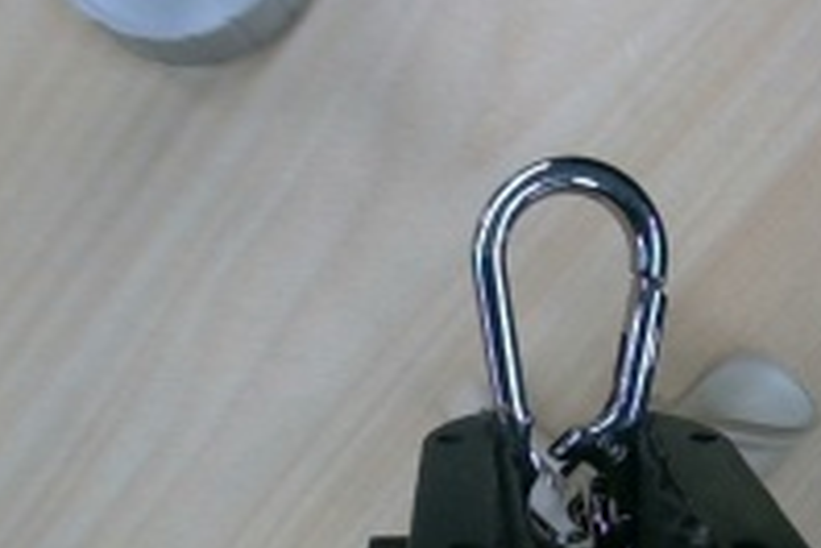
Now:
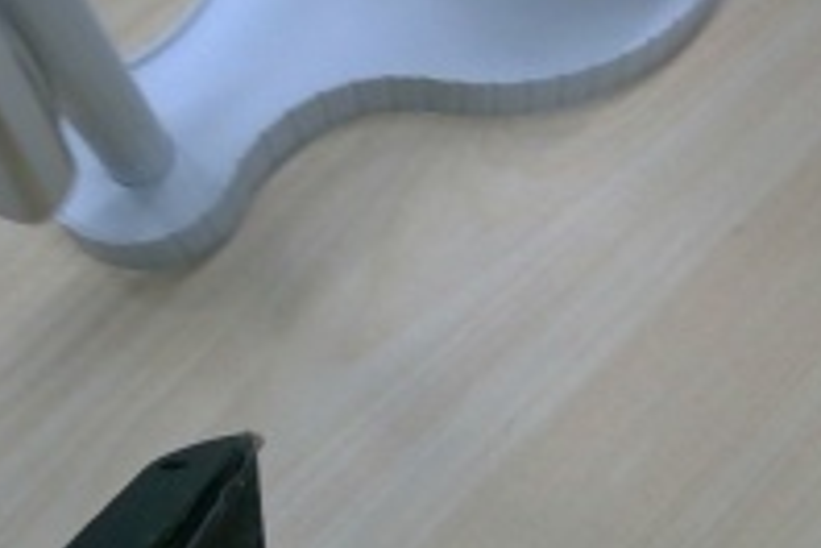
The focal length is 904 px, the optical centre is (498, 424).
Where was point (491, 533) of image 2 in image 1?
[673, 371]
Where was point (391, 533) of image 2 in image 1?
[553, 379]
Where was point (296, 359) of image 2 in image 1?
[413, 168]
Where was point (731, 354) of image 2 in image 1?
out of view
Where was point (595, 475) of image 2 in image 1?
[799, 290]
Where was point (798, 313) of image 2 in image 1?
out of view
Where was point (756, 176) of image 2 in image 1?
out of view
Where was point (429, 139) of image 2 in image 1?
out of view
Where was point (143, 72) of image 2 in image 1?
out of view
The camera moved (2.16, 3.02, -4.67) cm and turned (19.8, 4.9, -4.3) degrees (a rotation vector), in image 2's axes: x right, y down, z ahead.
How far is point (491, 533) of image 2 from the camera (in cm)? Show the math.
Match in image 1: (673, 371)
Lens distortion: small
With the camera's turn undone = (673, 371) rotated by (-19.8, -4.9, 4.3) degrees = (590, 700)
Parallax in y = 700 - 533 = 167 px
Pixels from centre = 700 - 424 = 276 px
Depth = (focal length × move down - pixels from centre × move ahead) / parallax = (904 × 3.02 - 276 × (-4.67)) / 167 = (2730.08 - (-1288.92)) / 167 = 4019 / 167 = 24.1 cm
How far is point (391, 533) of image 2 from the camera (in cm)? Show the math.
Match in image 1: (553, 379)
Lens distortion: small
With the camera's turn undone = (553, 379) rotated by (-19.8, -4.9, 4.3) degrees = (467, 701)
Parallax in y = 701 - 533 = 168 px
Pixels from centre = 701 - 424 = 277 px
Depth = (focal length × move down - pixels from centre × move ahead) / parallax = (904 × 3.02 - 277 × (-4.67)) / 168 = (2730.08 - (-1293.59)) / 168 = 4023.67 / 168 = 24.0 cm
